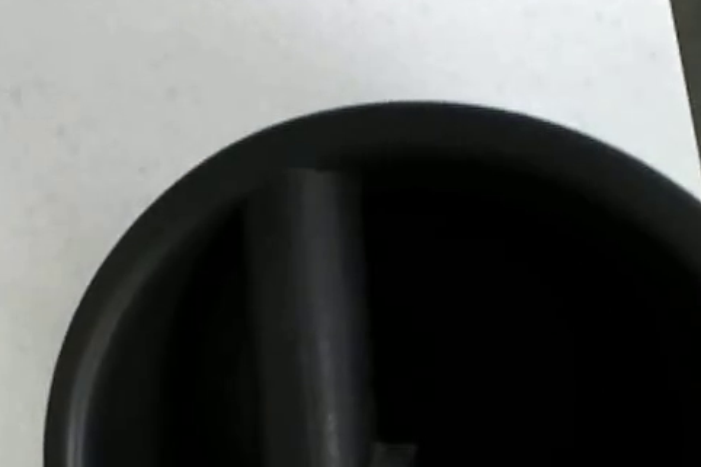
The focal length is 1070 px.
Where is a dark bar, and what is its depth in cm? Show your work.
Location: (309, 354)
Endpoints: (256, 360), (370, 351)
Apparent size = √((370 − 256)² + (360 − 351)²) = 114 px
Real size ≈ 2.4 cm
Distance = focal length × real size ÷ apparent size = 1070 × 2.4 ÷ 114 = 22.5 cm
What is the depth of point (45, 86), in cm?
35.2
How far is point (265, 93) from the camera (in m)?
0.358
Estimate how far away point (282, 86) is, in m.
0.358
